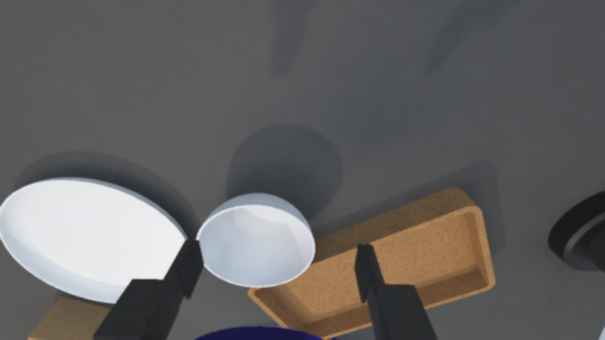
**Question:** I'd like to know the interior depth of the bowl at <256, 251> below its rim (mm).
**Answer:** 37

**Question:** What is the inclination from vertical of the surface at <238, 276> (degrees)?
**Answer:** 10

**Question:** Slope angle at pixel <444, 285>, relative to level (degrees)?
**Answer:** 89

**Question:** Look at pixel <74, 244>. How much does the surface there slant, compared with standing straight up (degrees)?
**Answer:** 90

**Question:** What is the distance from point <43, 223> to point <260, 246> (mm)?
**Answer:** 178

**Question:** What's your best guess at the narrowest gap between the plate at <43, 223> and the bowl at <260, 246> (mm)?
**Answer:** 26

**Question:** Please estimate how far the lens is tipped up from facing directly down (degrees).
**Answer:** 31

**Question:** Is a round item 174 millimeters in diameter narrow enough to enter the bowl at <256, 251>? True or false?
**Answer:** false

